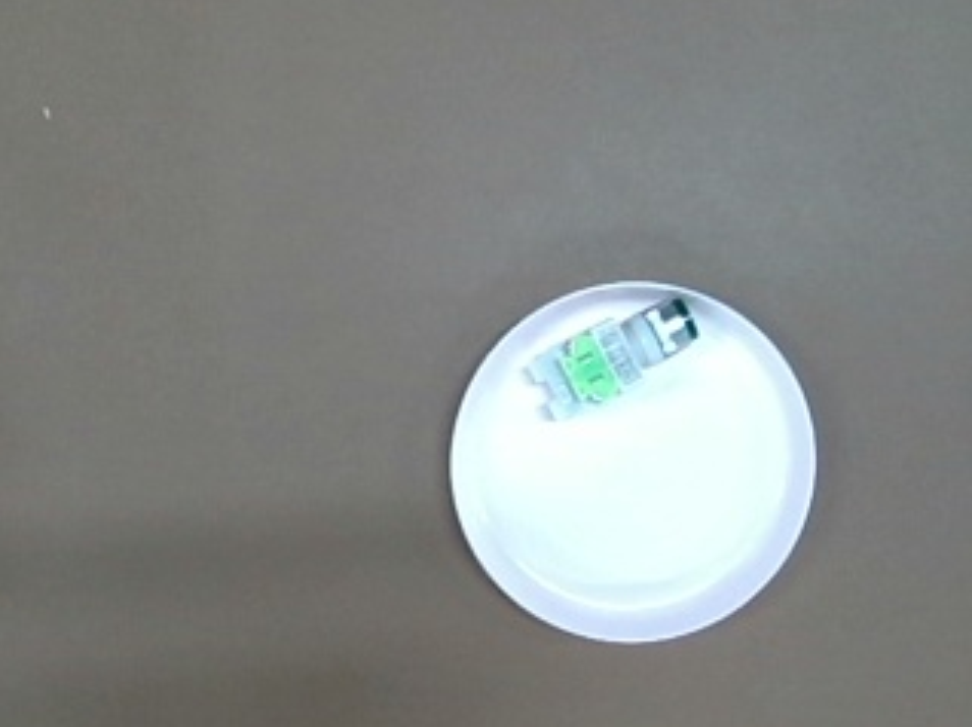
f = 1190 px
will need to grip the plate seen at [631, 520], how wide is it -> 187 millimeters
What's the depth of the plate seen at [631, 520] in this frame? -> 622 millimeters
